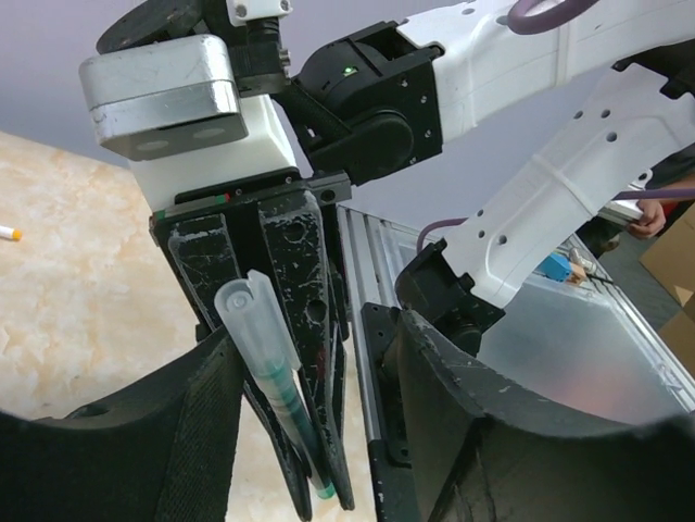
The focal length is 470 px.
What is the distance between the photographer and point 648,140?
32.8 centimetres

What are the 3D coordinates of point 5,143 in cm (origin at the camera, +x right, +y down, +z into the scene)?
(-39.9, -13.8, 52.3)

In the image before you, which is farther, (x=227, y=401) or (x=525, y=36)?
(x=525, y=36)

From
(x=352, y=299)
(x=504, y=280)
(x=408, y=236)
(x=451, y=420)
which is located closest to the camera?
(x=451, y=420)

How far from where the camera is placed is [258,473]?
0.356 meters

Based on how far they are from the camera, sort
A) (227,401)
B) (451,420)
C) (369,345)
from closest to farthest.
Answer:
1. (451,420)
2. (227,401)
3. (369,345)

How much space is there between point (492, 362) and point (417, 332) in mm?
497

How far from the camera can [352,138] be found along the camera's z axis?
0.239m

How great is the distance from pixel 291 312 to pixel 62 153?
51.6cm

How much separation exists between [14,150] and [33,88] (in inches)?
4.08

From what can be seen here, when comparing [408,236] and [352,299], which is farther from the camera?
[408,236]

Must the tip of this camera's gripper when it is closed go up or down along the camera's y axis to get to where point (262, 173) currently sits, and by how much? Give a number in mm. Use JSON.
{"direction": "up", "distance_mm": 53}

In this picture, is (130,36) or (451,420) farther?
(130,36)

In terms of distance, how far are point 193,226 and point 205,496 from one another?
0.098m

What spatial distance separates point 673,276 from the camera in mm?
3286

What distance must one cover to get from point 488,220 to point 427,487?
312 mm

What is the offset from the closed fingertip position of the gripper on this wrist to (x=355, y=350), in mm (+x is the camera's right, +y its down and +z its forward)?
(15, 77, 357)

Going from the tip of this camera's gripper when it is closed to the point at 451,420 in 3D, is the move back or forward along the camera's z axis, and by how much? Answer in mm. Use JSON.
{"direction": "back", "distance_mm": 65}

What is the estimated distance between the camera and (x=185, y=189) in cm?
17.5

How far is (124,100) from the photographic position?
12.5 cm

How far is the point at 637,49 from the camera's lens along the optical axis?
27.7cm

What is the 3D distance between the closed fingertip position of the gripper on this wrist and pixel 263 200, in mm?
53

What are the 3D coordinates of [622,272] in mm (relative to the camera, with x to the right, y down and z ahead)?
(1790, 74, 3127)

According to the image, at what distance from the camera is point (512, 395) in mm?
85

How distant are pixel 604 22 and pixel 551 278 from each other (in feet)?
2.078

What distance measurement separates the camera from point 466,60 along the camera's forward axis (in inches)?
9.76

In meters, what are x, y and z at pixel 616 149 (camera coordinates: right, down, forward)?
(0.187, -0.078, 0.335)
